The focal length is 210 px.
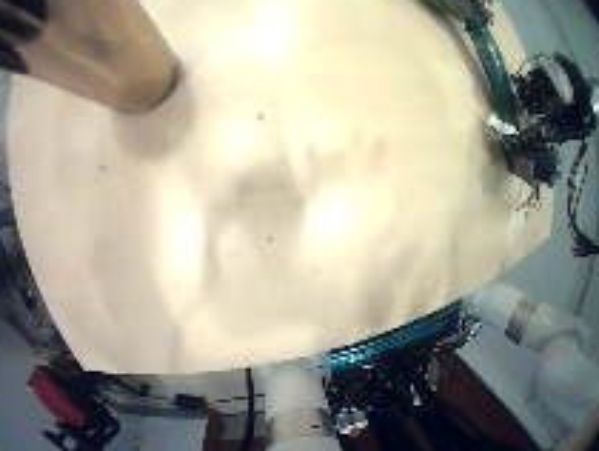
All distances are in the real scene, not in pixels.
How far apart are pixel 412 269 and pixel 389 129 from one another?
0.605 ft

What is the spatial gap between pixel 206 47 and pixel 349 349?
0.495 metres

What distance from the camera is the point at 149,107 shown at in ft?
0.575

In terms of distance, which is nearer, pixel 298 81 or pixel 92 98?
pixel 92 98

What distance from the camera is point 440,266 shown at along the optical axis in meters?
0.293

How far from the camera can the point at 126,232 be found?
0.202 m

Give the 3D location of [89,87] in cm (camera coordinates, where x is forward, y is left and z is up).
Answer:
(9.4, 15.5, 11.0)

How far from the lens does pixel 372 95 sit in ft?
0.747

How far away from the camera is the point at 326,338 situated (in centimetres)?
27.5

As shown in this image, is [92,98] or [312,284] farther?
[312,284]

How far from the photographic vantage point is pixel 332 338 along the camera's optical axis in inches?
10.89

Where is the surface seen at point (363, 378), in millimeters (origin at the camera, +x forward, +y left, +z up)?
(380, -143, -311)

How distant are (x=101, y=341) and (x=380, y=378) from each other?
0.541m

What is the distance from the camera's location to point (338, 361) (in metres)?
0.349

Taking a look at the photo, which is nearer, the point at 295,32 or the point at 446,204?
the point at 295,32

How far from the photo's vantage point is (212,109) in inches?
7.75

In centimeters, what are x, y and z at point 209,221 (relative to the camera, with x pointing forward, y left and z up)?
(21.9, 9.7, 0.5)

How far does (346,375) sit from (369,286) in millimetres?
230

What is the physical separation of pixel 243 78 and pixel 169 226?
18.5 cm

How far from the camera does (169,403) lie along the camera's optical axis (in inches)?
42.26

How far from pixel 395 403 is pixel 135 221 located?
0.684 meters
